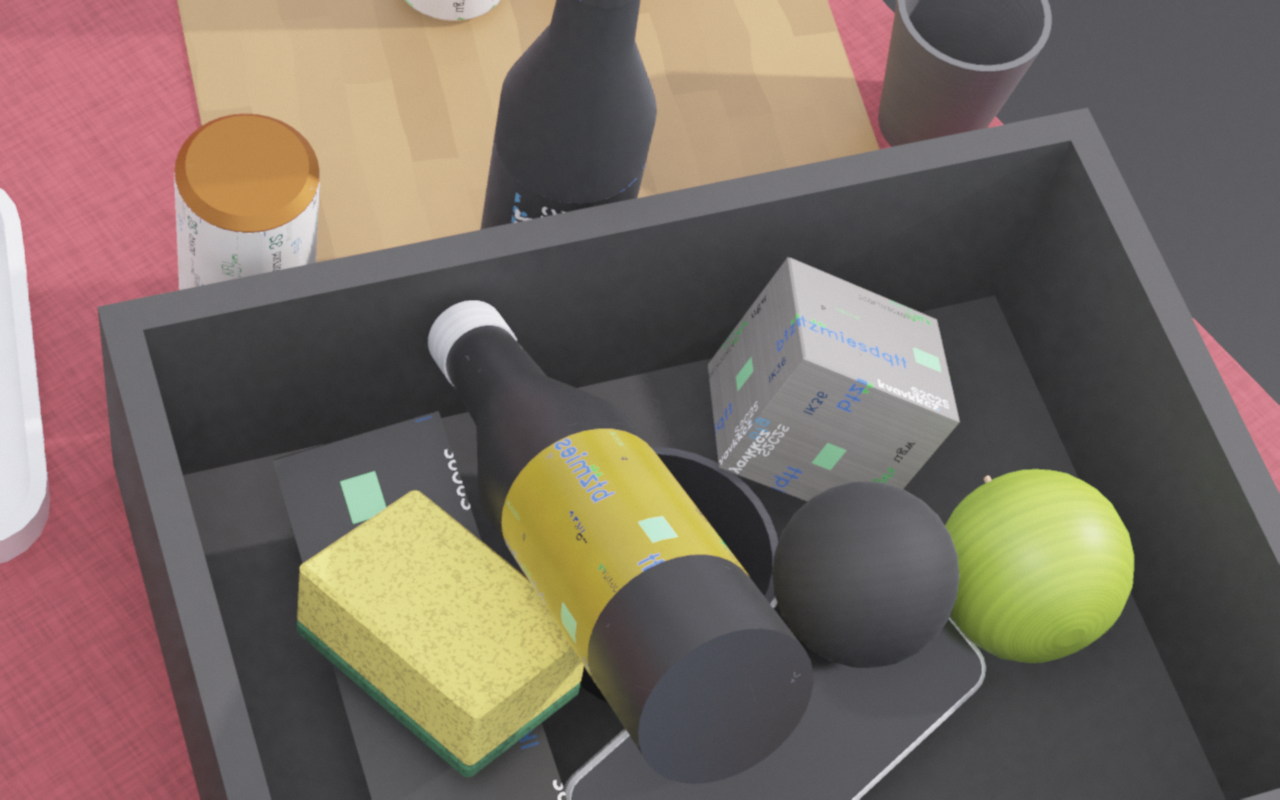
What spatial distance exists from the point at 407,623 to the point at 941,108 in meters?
0.382

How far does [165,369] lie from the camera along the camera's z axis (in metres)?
0.911

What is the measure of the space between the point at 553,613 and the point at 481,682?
3.4 centimetres

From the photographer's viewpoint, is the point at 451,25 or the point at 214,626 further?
the point at 451,25

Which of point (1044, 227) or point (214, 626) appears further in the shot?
point (1044, 227)

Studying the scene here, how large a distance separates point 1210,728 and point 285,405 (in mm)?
387

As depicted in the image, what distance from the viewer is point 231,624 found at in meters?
0.957

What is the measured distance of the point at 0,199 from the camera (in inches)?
40.15

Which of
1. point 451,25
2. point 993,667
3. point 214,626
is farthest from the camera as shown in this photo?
point 451,25

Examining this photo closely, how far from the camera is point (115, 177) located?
105.6cm

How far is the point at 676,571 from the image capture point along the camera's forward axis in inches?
30.27

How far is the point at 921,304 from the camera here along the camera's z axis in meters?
1.068

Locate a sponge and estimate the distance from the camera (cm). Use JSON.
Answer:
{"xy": [438, 632], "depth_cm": 82.5}

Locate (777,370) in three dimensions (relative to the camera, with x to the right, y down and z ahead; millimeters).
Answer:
(51, -11, 915)

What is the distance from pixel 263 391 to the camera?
37.36 inches

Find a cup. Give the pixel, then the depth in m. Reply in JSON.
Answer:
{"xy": [949, 85], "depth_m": 1.056}

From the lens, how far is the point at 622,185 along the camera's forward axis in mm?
942

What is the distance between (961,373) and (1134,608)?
0.413 ft

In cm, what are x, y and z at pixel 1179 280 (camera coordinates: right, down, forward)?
(47.9, -10.6, 218.7)
